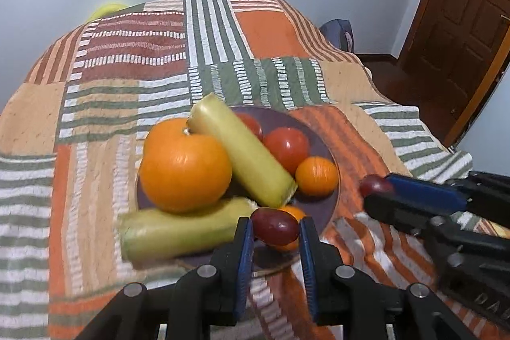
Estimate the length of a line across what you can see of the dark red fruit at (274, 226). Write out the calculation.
Physical size: about 1.9 cm
Endpoints: (271, 246), (277, 209)
Size in the image = sqrt((277 - 271)^2 + (246 - 209)^2) = 37 px
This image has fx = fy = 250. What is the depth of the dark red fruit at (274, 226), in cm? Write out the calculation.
Distance from the camera = focal length * physical size / size in the image = 250 * 1.9 / 37 = 12.8 cm
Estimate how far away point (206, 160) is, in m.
0.149
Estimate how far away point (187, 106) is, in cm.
31.9
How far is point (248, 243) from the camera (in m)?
0.103
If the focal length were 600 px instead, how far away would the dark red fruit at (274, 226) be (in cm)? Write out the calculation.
Distance from the camera = focal length * physical size / size in the image = 600 * 1.9 / 37 = 30.8 cm
